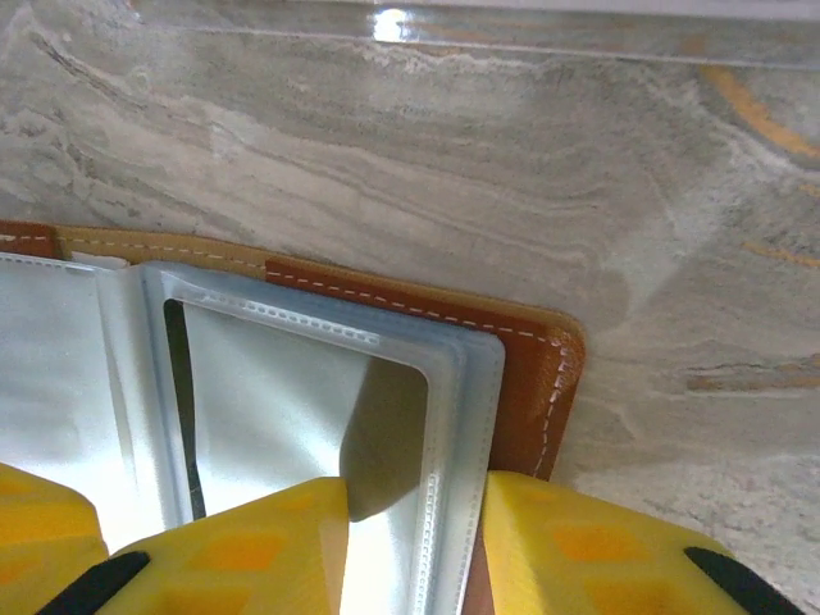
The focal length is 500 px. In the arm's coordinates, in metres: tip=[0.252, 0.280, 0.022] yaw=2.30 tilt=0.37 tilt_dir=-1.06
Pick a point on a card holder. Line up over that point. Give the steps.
Card holder: at (525, 372)
Where the gripper would land: (418, 495)
Offset right in the picture ≈ 0.017 m
Offset up in the picture ≈ 0.025 m
Picture right, in the arm's axes = (cos(yaw), sin(yaw)) = (cos(2.30), sin(2.30)) = (-0.666, 0.746)
Picture up, in the arm's axes = (-sin(yaw), cos(yaw)) = (-0.746, -0.666)
Move = offset right × picture right + offset up × picture up = 0.017 × (-0.666, 0.746) + 0.025 × (-0.746, -0.666) = (-0.030, -0.004) m
New position = tip + move = (0.252, 0.280) + (-0.030, -0.004) = (0.222, 0.276) m
Length of the move = √((-0.030)² + (-0.004)²) = 0.030 m
Already lined up (within 0.02 m)? 0.030 ≥ 0.02, so no
